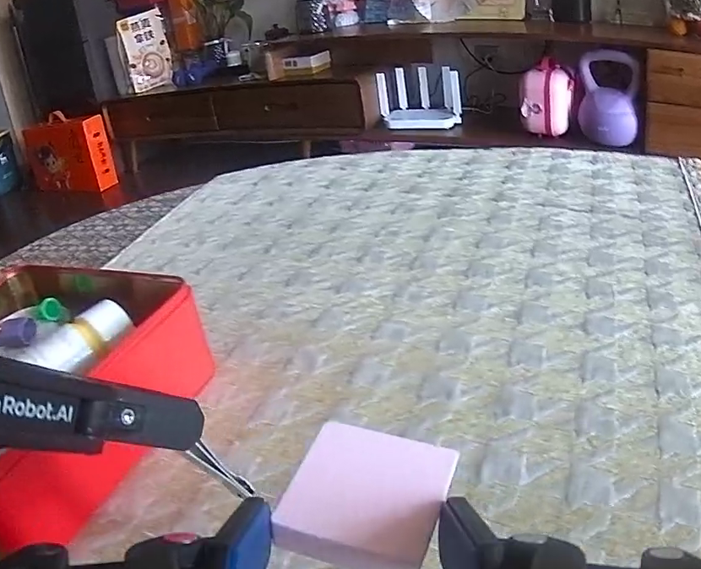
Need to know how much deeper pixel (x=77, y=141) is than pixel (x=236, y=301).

Around 1.85 metres.

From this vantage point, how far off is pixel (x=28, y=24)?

Around 2.33 metres.

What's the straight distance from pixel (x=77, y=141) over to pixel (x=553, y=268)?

Around 2.30 metres.

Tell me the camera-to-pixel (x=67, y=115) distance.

Around 2.50 metres.

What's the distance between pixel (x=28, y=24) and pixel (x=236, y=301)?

Around 2.58 metres.

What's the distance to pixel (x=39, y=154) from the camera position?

Around 2.48 metres.

